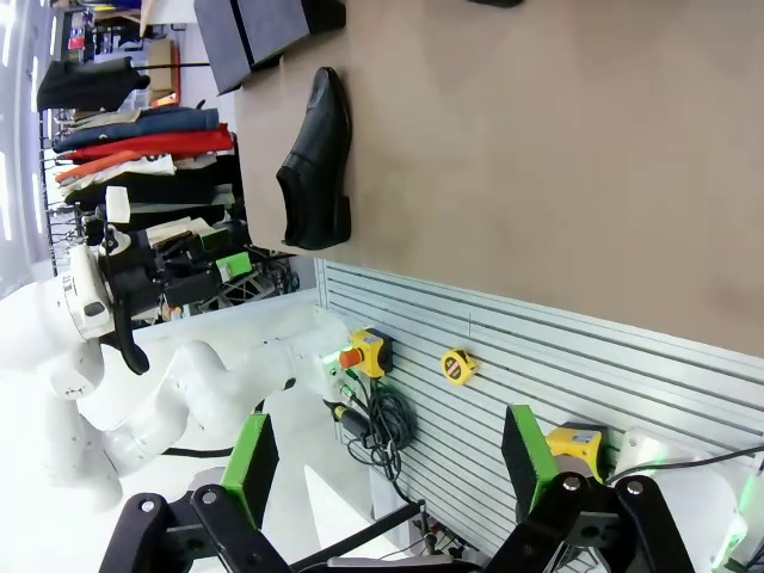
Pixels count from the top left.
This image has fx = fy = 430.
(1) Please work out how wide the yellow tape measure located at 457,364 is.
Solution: 6.0 cm.
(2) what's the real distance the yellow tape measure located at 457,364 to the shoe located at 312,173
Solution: 38.6 cm.
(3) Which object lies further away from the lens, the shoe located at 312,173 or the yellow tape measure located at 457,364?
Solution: The yellow tape measure.
